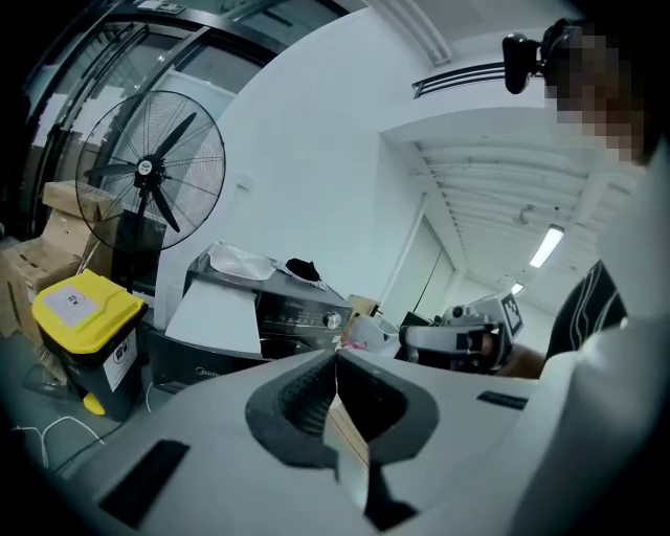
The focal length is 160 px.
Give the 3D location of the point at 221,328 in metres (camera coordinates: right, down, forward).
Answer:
(-0.224, 0.117, 0.262)

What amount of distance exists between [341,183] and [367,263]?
0.849m

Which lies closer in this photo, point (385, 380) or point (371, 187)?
point (385, 380)

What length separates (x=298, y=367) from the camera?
0.075 meters

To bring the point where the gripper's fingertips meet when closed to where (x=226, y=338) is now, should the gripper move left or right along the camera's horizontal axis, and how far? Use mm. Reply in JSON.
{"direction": "left", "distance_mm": 210}

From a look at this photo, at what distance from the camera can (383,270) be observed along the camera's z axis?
1863 millimetres

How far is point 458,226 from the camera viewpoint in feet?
8.194

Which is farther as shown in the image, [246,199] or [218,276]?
[246,199]

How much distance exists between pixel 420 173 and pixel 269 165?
1.737 m

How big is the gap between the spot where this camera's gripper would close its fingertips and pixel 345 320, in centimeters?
55.3

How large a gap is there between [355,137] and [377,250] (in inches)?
45.20

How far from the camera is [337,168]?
1.187 meters

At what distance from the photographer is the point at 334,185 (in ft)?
4.010

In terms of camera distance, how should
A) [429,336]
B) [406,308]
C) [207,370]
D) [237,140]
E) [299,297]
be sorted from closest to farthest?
[429,336] < [207,370] < [299,297] < [237,140] < [406,308]

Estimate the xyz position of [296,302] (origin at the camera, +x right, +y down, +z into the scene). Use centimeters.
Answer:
(-12.0, 10.3, 48.0)

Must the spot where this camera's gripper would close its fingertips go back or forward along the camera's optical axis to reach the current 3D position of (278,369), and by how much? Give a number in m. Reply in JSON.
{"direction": "back", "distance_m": 0.036}

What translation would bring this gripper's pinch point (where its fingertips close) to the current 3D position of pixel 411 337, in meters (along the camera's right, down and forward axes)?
(0.079, 0.024, 0.050)

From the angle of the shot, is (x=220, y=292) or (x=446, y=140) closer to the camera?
(x=220, y=292)

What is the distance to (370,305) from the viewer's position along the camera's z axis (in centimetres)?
188.5

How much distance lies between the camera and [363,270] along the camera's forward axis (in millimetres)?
1683

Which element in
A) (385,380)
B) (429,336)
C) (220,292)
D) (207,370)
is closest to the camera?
(385,380)

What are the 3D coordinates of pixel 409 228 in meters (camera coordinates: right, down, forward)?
(0.981, -0.533, 1.931)

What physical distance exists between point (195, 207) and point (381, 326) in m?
2.045

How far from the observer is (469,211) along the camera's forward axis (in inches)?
76.47

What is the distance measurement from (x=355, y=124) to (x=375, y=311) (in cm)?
201.5

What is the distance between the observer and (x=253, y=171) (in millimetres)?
891

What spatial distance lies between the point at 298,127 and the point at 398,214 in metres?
1.355
